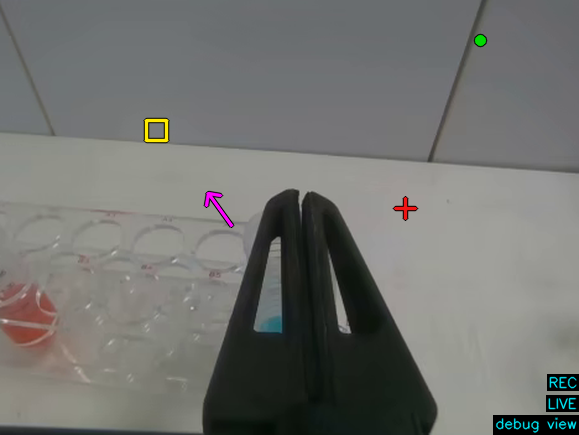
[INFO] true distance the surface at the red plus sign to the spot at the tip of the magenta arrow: 17.6 centimeters
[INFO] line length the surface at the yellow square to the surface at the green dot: 30.6 centimeters
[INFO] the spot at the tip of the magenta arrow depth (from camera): 36.5 centimeters
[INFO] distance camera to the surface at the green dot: 32.9 centimeters
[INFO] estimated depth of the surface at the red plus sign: 36.0 centimeters
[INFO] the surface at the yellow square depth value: 41.1 centimeters
